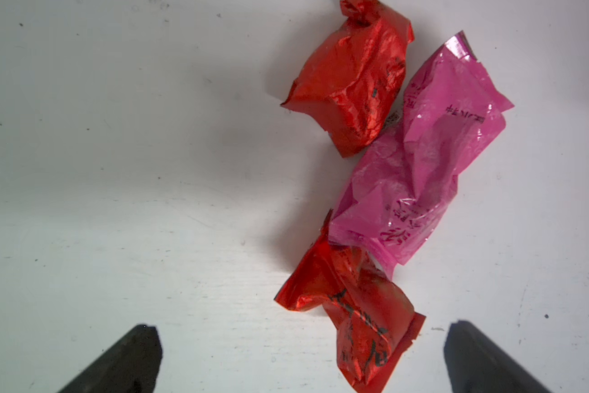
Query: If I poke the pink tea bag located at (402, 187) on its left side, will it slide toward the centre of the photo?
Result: no
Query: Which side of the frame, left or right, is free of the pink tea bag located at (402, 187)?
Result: left
